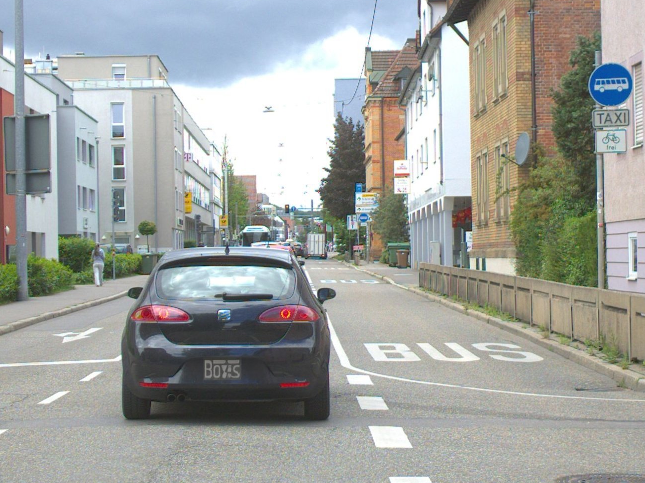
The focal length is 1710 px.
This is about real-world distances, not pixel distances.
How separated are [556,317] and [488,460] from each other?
15.9 metres

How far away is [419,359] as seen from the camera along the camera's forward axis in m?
22.7

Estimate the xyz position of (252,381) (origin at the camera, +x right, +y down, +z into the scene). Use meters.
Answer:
(-0.55, 1.08, 13.20)

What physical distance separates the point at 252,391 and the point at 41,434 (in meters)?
1.75

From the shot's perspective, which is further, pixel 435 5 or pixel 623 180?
pixel 435 5

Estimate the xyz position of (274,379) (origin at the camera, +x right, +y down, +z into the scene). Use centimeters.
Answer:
(-37, 106, 1317)

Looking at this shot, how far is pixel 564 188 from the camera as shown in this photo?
4000 centimetres

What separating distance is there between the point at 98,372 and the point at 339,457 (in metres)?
9.08

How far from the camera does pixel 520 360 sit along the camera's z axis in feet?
74.2

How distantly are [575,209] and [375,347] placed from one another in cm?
1297

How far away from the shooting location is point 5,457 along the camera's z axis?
11.8m

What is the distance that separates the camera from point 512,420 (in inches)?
575

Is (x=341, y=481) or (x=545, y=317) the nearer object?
(x=341, y=481)

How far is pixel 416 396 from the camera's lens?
17.1 meters

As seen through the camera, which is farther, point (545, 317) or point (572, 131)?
point (572, 131)

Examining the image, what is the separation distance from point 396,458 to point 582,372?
942 cm

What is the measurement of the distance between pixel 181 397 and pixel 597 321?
37.5 ft

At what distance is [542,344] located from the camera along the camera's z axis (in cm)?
2621

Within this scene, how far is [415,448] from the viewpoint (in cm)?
1254

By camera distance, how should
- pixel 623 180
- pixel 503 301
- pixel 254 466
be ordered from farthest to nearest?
pixel 503 301 > pixel 623 180 > pixel 254 466

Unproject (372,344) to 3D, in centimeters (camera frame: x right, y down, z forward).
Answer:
(77, 156, 2616)

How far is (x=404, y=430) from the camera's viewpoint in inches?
538

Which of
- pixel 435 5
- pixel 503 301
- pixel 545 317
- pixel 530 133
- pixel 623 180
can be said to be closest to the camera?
pixel 545 317
